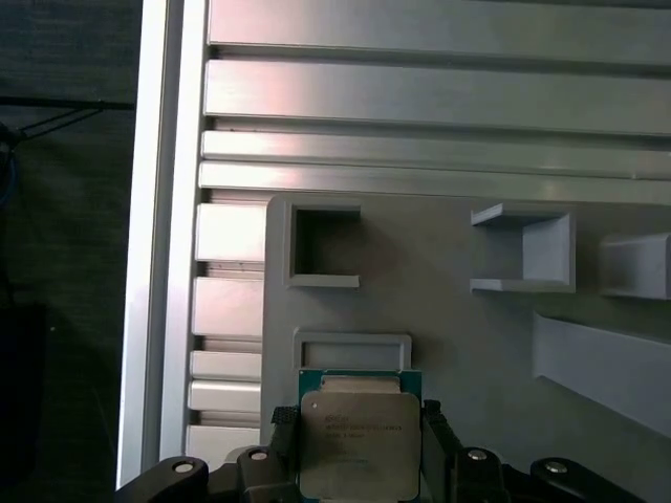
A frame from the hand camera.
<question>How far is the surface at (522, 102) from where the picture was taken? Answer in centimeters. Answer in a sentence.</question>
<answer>The range from the camera to the surface at (522, 102) is 22.8cm.</answer>
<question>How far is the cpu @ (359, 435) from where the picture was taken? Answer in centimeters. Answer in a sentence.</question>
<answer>The range from the camera to the cpu @ (359, 435) is 14.6cm.</answer>
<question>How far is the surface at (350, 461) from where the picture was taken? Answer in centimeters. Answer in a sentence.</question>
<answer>The range from the camera to the surface at (350, 461) is 14.5cm.</answer>
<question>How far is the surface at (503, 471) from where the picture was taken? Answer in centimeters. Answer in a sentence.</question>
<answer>The range from the camera to the surface at (503, 471) is 11.2cm.</answer>
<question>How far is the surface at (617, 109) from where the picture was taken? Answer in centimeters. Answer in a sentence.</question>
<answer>The range from the camera to the surface at (617, 109) is 22.7cm.</answer>
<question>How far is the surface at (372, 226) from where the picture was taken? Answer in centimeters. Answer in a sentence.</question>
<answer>The range from the camera to the surface at (372, 226) is 22.0cm.</answer>
